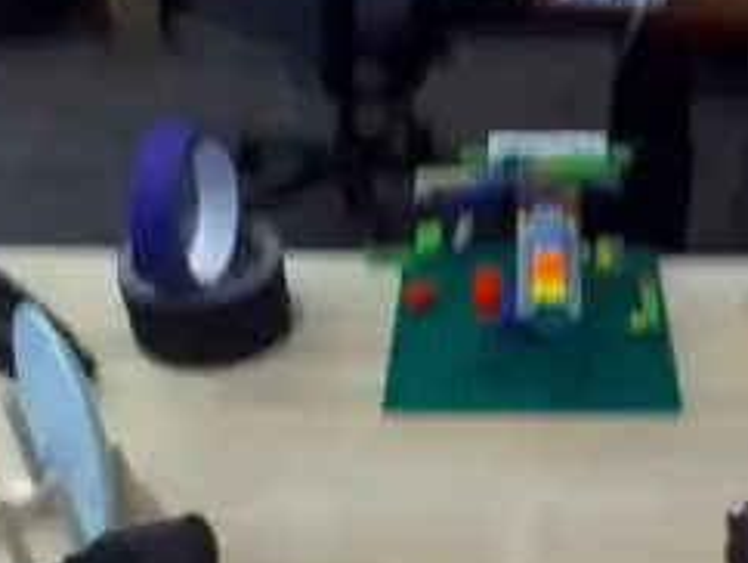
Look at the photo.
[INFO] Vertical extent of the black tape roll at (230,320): 48 millimeters
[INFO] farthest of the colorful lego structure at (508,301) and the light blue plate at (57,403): the colorful lego structure
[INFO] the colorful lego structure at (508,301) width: 157 millimeters
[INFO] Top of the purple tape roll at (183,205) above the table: 122 millimeters
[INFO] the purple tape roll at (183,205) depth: 587 millimeters
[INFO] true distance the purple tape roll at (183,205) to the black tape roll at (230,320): 67 millimeters
